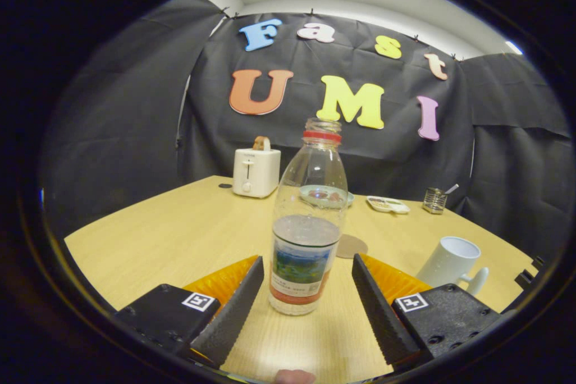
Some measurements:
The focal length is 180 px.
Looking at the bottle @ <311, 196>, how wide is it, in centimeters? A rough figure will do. 5
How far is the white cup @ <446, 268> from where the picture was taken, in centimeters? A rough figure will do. 16
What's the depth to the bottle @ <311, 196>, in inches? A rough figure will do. 5
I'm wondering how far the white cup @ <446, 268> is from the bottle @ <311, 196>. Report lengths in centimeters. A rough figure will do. 21
